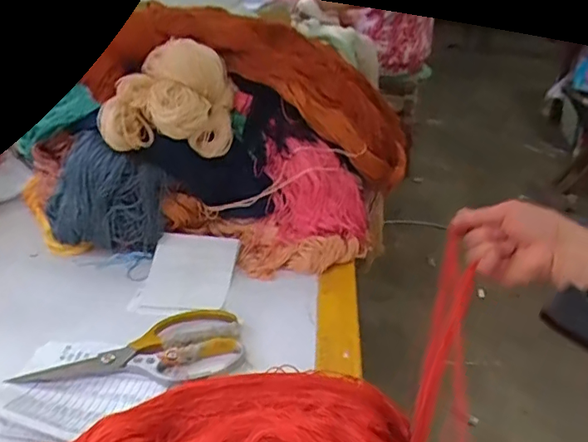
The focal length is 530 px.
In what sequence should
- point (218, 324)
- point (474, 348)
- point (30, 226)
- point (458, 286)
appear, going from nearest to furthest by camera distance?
point (458, 286), point (218, 324), point (30, 226), point (474, 348)

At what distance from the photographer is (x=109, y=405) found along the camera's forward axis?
1.591ft

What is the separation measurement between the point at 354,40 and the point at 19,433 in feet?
6.247

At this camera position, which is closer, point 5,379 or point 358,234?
point 5,379

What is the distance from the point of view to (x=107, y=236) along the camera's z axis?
0.660 meters

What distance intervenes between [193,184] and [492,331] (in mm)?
1145

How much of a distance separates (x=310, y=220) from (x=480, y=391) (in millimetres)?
1104

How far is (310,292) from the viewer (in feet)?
2.036

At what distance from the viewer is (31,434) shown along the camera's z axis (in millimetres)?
447

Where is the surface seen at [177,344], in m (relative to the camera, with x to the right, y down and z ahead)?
(-0.117, 0.124, 0.532)

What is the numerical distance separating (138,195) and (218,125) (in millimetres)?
135

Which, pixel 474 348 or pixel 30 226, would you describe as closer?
pixel 30 226

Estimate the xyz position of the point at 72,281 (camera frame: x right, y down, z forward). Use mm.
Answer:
(-276, 75, 659)

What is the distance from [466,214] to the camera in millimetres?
529

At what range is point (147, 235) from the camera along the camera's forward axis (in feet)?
2.193

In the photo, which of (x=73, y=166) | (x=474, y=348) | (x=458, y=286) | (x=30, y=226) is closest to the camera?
(x=458, y=286)

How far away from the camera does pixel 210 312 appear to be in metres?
0.568

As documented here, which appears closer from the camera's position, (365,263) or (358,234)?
(358,234)

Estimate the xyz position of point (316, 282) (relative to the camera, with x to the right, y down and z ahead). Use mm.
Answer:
(28, 74, 641)

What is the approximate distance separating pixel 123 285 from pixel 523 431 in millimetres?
1330

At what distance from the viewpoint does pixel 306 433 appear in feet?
1.358

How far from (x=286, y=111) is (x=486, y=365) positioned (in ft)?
3.760

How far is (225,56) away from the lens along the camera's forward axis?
709 millimetres
